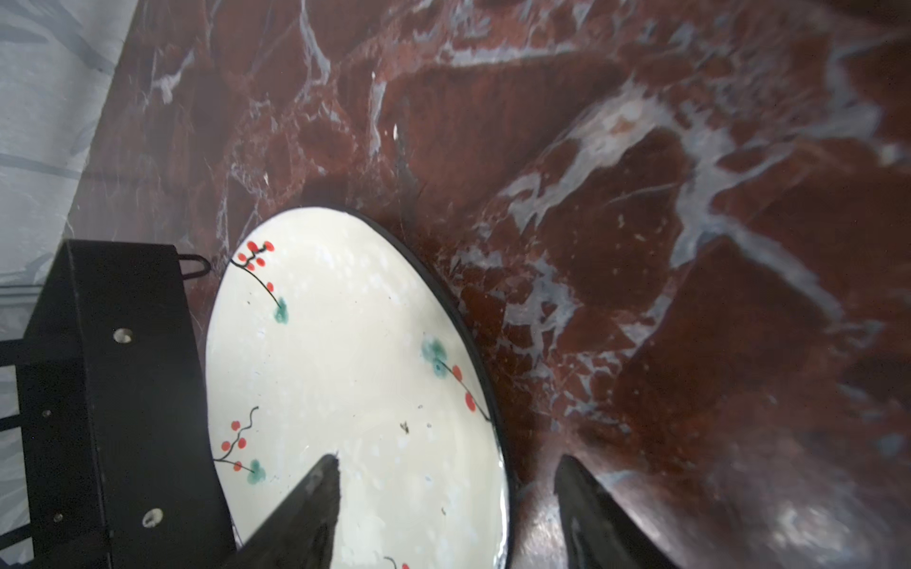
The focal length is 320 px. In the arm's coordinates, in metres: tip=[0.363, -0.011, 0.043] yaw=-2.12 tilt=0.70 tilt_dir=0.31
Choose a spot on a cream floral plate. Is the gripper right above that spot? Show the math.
Cream floral plate: at (343, 370)
Spot straight below the gripper: (474, 443)
Gap right in the image ≈ -0.075 m
Gap up in the image ≈ 0.010 m
Image right, in the arm's axes = (cos(yaw), sin(yaw)) = (cos(-2.12), sin(-2.12)) = (-0.522, -0.853)
Image up, in the arm's axes = (-sin(yaw), cos(yaw)) = (0.853, -0.522)
Move = gap right × image right + gap up × image up = -0.075 × (-0.522, -0.853) + 0.010 × (0.853, -0.522) = (0.048, 0.059) m
Target = tip + move = (0.363, -0.011) + (0.048, 0.059) = (0.411, 0.048) m
Length of the move = √(0.048² + 0.059²) = 0.076 m
Lined up (within 0.02 m)? 0.076 ≥ 0.02, so no
